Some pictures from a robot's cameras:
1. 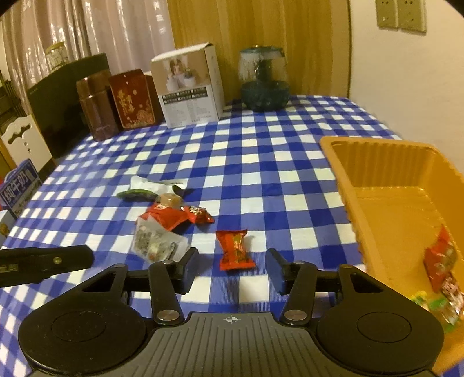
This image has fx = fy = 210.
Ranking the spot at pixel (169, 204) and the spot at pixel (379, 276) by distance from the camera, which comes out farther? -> spot at pixel (169, 204)
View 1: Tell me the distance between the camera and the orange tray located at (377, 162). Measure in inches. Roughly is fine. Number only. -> 9
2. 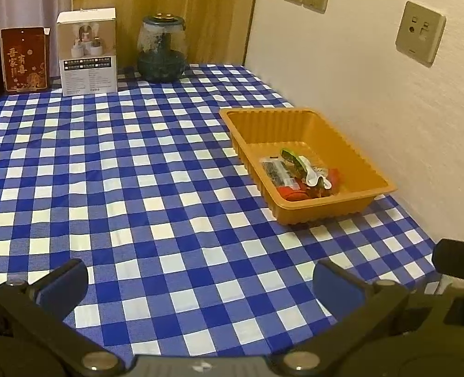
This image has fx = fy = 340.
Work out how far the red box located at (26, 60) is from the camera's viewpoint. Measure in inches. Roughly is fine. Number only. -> 25
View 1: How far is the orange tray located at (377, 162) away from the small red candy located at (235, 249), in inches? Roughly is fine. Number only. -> 9
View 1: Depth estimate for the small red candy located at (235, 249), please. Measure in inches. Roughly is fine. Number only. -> 8
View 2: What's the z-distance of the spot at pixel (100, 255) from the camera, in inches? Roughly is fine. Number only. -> 16
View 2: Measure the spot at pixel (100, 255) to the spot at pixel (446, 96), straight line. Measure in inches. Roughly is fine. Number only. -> 22
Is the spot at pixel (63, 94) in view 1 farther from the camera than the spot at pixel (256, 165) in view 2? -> Yes
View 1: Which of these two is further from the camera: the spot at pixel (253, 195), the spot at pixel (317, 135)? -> spot at pixel (317, 135)
